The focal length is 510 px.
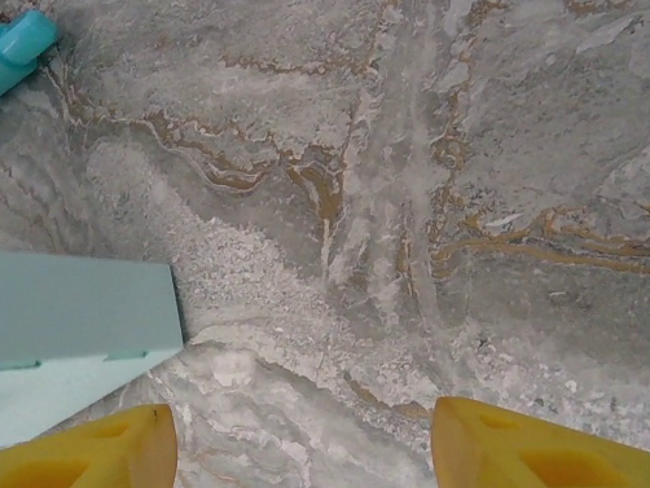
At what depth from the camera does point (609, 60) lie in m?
0.14

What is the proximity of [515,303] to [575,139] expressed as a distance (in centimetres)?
5.1

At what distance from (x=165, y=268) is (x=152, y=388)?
0.06 meters

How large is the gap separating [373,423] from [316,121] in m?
0.11

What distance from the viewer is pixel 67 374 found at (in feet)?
0.64

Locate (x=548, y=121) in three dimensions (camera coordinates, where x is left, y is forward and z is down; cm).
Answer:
(-6.6, 15.1, -3.6)

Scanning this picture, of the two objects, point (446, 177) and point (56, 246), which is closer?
point (446, 177)

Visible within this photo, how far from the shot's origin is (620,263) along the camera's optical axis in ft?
0.46

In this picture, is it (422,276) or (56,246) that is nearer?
(422,276)

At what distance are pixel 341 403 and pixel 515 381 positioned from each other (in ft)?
0.20

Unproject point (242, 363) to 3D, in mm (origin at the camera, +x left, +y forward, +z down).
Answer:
(35, 211, 50)

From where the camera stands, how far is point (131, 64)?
0.26 metres

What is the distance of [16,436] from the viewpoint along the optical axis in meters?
0.26

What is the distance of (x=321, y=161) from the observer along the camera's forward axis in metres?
0.19

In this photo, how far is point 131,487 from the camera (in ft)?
0.23

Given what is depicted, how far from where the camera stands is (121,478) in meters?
0.07

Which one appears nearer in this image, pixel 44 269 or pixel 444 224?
pixel 444 224
